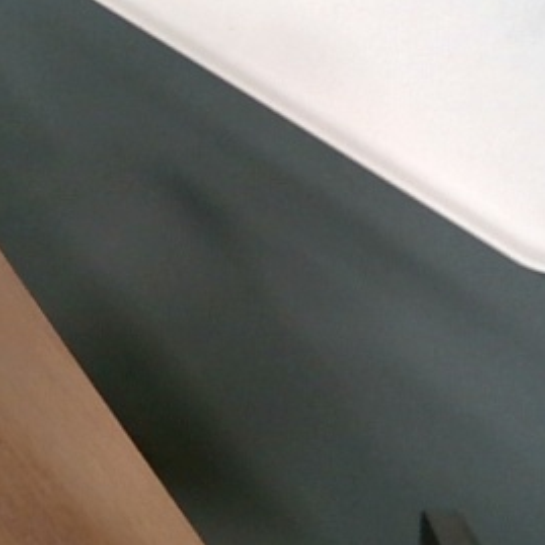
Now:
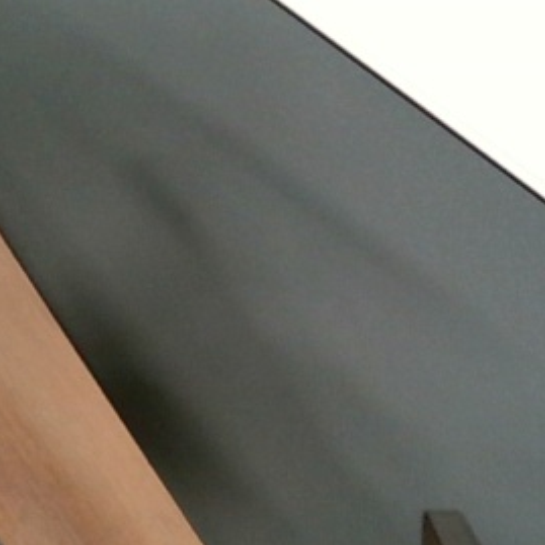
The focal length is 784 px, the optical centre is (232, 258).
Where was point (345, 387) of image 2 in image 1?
[261, 397]
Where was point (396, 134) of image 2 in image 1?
[274, 148]
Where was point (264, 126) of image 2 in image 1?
[153, 152]
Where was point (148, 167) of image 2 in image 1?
[54, 201]
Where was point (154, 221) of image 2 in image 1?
[67, 252]
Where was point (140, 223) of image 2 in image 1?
[54, 255]
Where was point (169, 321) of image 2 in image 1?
[92, 346]
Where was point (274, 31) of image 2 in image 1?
[150, 60]
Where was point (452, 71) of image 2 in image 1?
[317, 82]
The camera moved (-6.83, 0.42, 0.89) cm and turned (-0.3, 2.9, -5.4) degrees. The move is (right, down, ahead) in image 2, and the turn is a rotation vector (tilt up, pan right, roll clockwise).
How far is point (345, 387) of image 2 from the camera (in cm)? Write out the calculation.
Same point in image 1: (261, 397)
Lens distortion: small
Corrected for the turn = (261, 397) rotated by (0.3, -2.9, 5.4) degrees = (208, 393)
Disparity in x = 208 − 345 = -137 px
Pixels from centre = 208 − 232 = -24 px
Depth = (focal length × move right − pixels from centre × move ahead) / disparity = (784 × (-6.83) − (-24) × 0.89) / (-137) = (-5354.72 − (-21.36)) / (-137) = -5333.36 / (-137) = 38.9 cm
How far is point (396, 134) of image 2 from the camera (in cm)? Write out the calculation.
Same point in image 1: (274, 148)
Lens distortion: small
Corrected for the turn = (274, 148) rotated by (0.3, -2.9, 5.4) degrees = (245, 147)
Disparity in x = 245 − 396 = -151 px
Pixels from centre = 245 − 232 = 13 px
Depth = (focal length × move right − pixels from centre × move ahead) / disparity = (784 × (-6.83) − 13 × 0.89) / (-151) = (-5354.72 − 11.57) / (-151) = -5366.29 / (-151) = 35.5 cm
